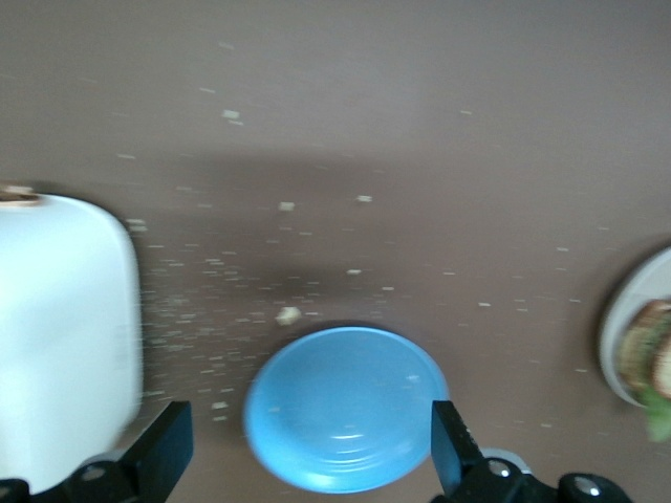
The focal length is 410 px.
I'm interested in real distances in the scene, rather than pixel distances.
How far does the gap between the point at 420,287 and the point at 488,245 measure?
7.5 cm

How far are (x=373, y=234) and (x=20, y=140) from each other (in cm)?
29.8

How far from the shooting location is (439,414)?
136 mm

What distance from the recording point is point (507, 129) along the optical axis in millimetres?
354

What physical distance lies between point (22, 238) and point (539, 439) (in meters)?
0.528

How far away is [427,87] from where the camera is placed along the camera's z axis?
338 millimetres

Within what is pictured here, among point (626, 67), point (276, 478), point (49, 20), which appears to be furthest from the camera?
point (276, 478)

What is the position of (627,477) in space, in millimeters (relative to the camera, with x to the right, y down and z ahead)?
(356, 273, 498)

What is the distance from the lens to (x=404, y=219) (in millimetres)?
370

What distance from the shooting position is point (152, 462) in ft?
0.390

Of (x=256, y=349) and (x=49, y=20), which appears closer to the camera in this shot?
(x=49, y=20)

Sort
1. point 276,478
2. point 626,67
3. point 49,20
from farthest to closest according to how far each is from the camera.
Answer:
1. point 276,478
2. point 626,67
3. point 49,20

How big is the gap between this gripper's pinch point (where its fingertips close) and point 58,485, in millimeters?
87

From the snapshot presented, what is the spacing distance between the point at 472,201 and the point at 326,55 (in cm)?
17.9

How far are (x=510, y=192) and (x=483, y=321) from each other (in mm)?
131

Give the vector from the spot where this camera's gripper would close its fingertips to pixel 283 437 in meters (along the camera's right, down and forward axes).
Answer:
(-0.047, 0.127, 0.258)

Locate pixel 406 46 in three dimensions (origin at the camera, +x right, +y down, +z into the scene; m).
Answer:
(0.054, -0.170, 0.327)

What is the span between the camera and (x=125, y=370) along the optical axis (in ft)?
1.111

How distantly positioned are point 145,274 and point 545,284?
0.383m

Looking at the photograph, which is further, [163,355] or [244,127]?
[163,355]

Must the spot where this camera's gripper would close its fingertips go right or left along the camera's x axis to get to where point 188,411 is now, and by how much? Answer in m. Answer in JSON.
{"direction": "left", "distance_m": 0.044}

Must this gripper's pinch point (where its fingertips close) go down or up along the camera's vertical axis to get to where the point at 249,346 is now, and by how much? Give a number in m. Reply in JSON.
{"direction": "down", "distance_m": 0.025}

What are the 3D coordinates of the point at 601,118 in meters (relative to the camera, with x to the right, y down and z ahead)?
(0.234, -0.123, 0.359)

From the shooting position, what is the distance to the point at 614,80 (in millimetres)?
350

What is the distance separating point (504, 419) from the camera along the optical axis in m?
0.453

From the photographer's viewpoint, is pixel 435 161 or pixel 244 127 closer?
pixel 244 127

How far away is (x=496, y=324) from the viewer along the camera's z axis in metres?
0.413
